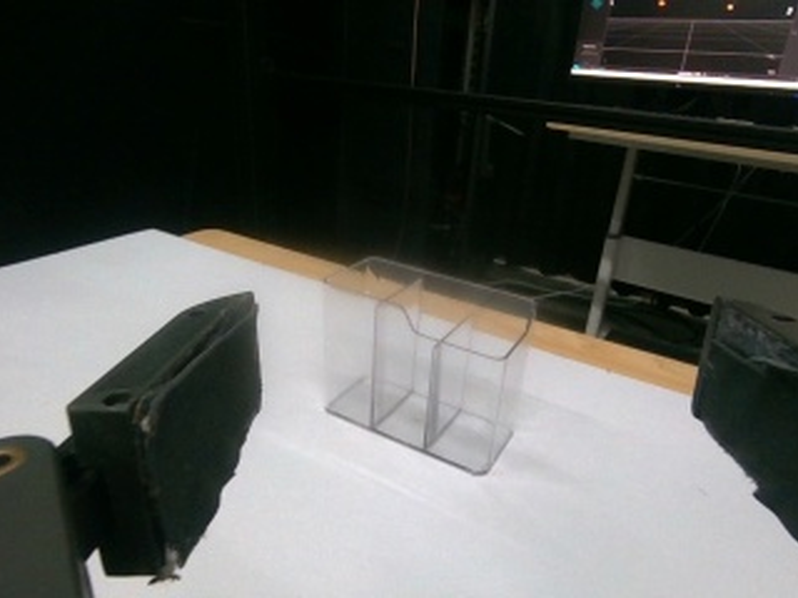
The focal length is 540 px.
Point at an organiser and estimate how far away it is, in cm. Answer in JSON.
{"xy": [415, 397], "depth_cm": 34.5}
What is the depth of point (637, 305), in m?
2.136
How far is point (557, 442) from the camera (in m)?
0.378
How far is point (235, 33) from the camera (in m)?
1.453
